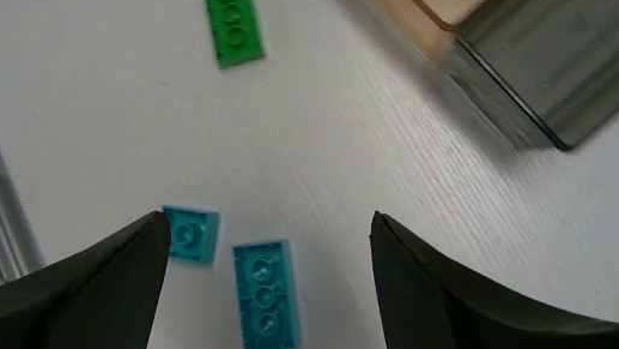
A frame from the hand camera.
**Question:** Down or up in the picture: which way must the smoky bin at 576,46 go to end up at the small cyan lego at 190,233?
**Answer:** down

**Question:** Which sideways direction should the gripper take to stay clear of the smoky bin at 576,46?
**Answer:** left

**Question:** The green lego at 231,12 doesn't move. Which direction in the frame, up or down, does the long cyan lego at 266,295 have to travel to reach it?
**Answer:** up

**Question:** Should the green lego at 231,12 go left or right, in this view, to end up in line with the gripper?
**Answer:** right

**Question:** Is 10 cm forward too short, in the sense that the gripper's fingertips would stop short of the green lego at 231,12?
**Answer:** yes

